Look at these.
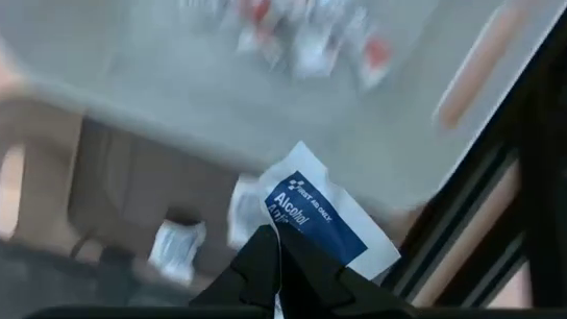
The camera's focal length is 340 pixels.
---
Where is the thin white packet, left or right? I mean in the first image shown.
left
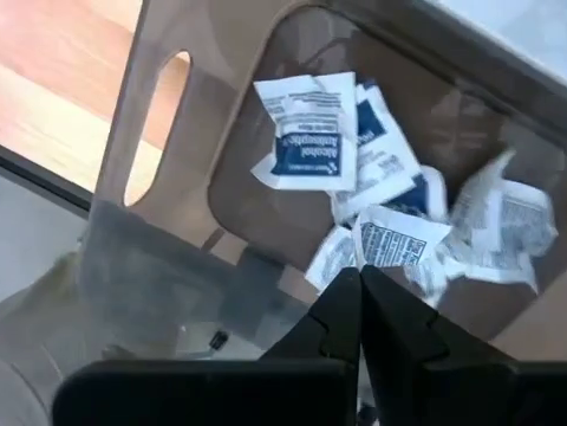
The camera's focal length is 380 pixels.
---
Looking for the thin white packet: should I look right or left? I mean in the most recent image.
right
